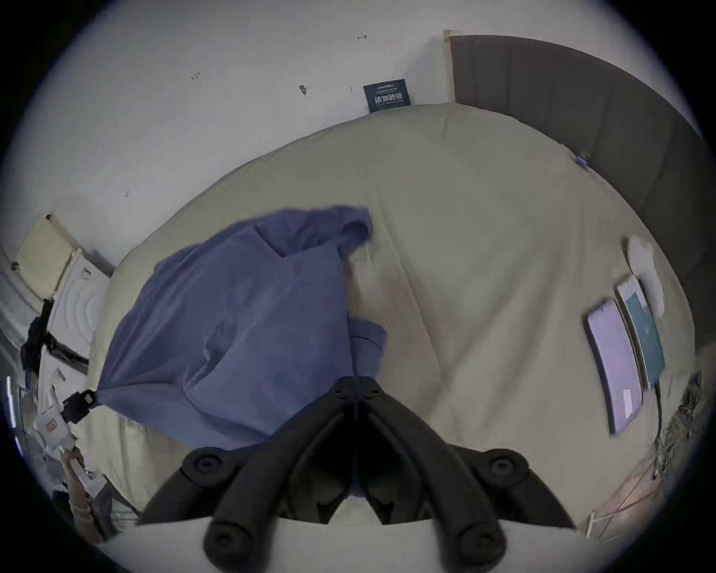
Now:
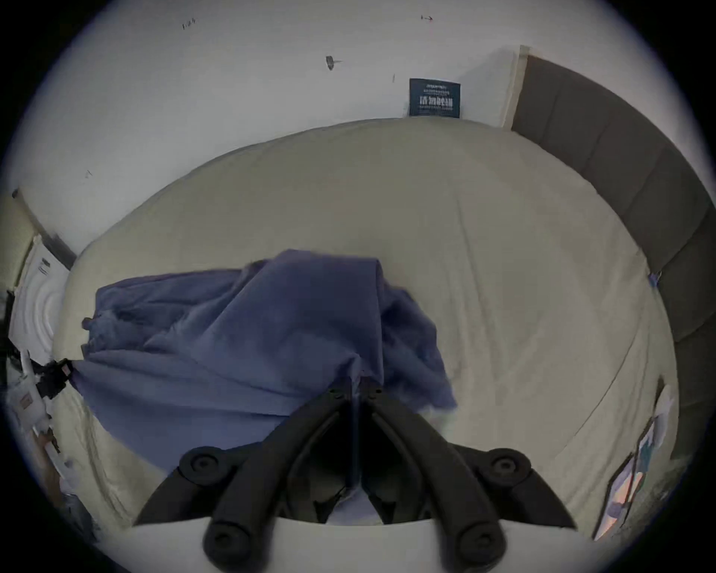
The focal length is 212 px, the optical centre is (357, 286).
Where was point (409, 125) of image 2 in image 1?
[367, 120]
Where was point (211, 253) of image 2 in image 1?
[248, 204]
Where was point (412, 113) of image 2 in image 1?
[372, 111]
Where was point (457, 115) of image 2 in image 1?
[408, 103]
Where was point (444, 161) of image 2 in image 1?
[380, 134]
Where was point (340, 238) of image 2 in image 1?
[314, 179]
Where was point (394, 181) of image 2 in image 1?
[346, 151]
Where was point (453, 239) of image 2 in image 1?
[371, 165]
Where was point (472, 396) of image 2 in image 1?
[373, 213]
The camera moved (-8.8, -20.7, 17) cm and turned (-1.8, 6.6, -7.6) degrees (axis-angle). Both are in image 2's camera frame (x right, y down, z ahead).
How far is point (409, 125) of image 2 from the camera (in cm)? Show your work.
Match in image 1: (367, 120)
Lens distortion: too large to triangulate
Depth by eye ≈ 42.2 cm
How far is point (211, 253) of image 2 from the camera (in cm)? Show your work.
Match in image 1: (248, 204)
Lens distortion: too large to triangulate
Depth by eye ≈ 24.5 cm
